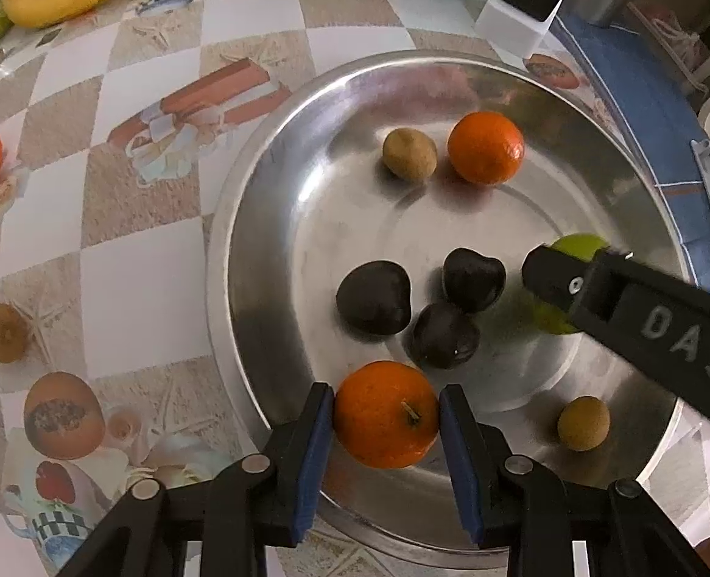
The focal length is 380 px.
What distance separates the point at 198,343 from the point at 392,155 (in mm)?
117

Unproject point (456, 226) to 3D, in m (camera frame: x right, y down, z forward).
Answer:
(0.049, -0.030, 0.173)

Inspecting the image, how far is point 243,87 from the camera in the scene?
17.8 cm

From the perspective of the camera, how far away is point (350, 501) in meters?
0.11

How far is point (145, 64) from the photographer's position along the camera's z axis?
0.18 metres

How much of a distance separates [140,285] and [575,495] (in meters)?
0.17

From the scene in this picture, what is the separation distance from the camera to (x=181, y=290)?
0.15m

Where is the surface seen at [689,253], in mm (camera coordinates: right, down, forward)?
(250, -28, 197)

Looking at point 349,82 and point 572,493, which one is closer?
point 572,493

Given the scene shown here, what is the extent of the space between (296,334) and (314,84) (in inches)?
4.17

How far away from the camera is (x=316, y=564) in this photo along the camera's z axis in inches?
4.88

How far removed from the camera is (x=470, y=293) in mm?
144

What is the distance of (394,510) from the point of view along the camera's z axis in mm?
115

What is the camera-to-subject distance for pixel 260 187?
0.14 m

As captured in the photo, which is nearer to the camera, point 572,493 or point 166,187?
point 572,493

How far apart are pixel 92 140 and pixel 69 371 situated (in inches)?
4.89

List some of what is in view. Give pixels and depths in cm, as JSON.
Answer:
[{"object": "small brown longan", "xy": [583, 422], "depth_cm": 13.5}, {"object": "steel basin", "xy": [267, 208], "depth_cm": 14.1}, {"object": "bench", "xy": [145, 256], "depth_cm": 15.0}, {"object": "orange", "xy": [385, 413], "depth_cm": 10.7}]

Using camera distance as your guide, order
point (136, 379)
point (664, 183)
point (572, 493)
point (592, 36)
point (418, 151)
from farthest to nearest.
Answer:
point (592, 36) > point (664, 183) > point (418, 151) > point (136, 379) > point (572, 493)
